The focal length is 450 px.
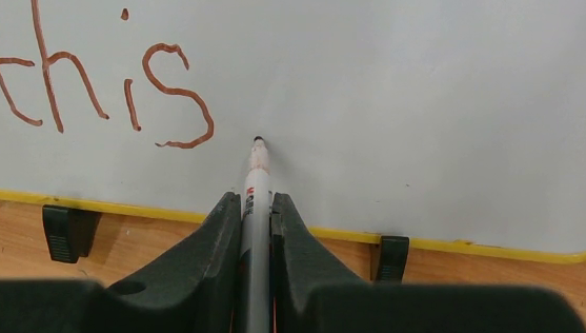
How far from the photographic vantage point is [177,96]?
0.604 ft

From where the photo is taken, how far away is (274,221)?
119 mm

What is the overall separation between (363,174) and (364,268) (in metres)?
0.065

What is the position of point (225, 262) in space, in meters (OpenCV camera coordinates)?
(-0.014, 0.020, 0.094)

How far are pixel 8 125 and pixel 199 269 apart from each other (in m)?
0.157

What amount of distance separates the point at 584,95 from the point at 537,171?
1.44 inches

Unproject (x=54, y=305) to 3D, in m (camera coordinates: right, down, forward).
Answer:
(-0.018, 0.010, 0.033)

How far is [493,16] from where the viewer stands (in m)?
0.163

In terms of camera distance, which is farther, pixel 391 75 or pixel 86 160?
pixel 86 160

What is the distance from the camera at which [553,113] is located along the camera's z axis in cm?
18.3

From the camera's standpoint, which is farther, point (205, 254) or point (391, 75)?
point (391, 75)

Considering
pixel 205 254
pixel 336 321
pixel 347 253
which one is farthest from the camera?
pixel 347 253

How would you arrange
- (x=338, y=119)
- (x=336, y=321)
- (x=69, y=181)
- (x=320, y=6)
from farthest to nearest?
(x=69, y=181)
(x=338, y=119)
(x=320, y=6)
(x=336, y=321)

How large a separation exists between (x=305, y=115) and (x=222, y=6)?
0.054 metres

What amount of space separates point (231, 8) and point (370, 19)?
0.168 feet

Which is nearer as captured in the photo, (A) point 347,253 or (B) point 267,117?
(B) point 267,117

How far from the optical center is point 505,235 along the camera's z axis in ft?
0.711

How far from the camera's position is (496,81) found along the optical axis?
0.176 meters

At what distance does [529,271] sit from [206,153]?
183 millimetres

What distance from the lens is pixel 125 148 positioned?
0.199m

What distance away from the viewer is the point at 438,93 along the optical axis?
0.179 meters

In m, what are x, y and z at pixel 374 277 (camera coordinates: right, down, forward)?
(0.040, 0.054, 0.226)

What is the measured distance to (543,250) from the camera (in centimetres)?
22.1
